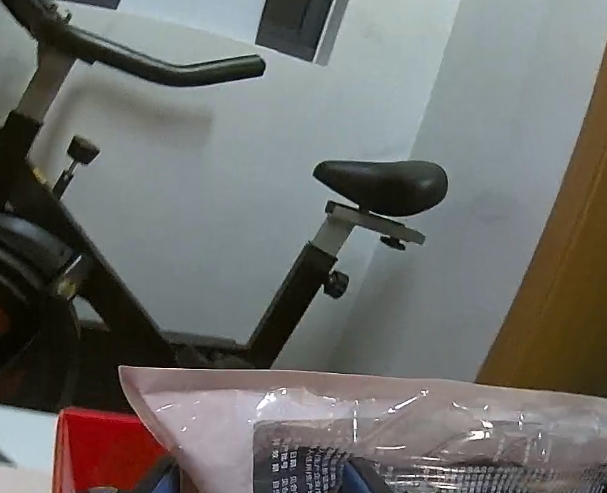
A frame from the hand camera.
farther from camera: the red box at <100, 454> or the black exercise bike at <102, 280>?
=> The black exercise bike is farther.
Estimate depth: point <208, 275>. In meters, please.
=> About 1.236 m from the camera.
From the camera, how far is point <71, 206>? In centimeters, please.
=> Estimated at 110.8 cm.
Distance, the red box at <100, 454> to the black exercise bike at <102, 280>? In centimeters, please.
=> Roughly 60.5 cm.
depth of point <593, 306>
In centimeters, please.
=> Somewhere near 77.7 cm.
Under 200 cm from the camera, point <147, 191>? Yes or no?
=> Yes
